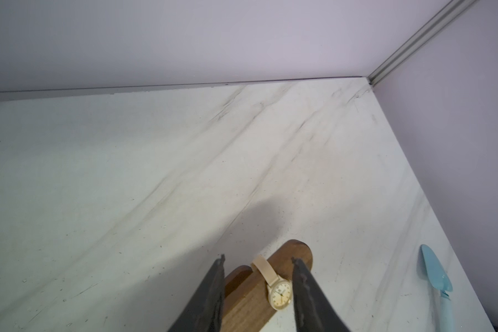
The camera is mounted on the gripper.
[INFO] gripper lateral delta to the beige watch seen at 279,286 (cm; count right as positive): 2.2
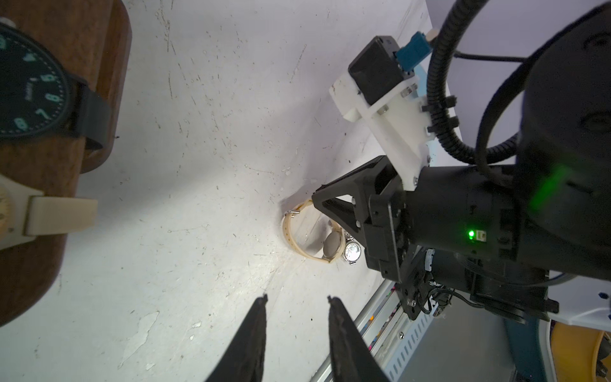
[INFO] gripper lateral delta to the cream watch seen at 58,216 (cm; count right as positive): -10.1
